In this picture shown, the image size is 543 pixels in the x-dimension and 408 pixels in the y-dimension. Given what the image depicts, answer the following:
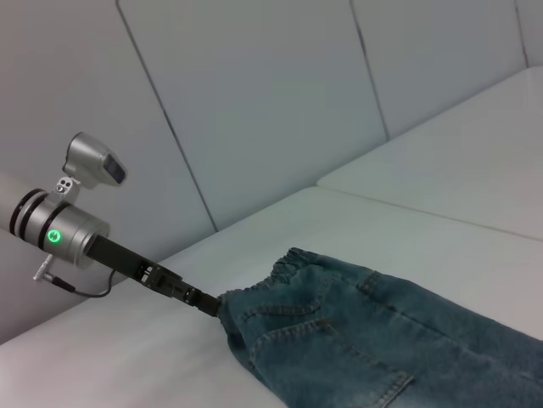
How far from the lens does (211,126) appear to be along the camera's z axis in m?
0.844

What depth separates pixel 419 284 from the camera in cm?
53.1

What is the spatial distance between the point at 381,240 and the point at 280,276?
138mm

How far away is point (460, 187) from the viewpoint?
0.700 m

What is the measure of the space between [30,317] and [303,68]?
23.57 inches

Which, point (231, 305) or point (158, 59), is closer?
point (231, 305)

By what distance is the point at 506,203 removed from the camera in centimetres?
61.4

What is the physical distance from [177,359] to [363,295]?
213mm

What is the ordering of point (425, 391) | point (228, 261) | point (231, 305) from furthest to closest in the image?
point (228, 261) → point (231, 305) → point (425, 391)

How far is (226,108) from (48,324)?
17.05 inches

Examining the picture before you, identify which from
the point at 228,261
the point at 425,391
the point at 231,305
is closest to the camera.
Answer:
the point at 425,391

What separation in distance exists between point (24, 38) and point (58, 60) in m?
0.052

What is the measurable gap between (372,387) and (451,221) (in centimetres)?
28.1

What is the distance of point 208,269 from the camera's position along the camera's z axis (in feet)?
2.465

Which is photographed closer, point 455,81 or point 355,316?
point 355,316

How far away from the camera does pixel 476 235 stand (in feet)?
1.892

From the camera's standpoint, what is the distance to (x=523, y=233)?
0.547m

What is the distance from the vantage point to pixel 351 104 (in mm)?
938

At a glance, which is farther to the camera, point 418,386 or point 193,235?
point 193,235

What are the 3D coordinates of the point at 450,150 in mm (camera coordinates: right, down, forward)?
(280, -89, 837)

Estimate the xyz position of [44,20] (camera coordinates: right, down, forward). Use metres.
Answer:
(-0.326, -0.258, 0.727)

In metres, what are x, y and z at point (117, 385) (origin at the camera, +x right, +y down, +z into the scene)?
(-0.171, 0.193, 0.555)

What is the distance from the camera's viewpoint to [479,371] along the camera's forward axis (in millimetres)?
396
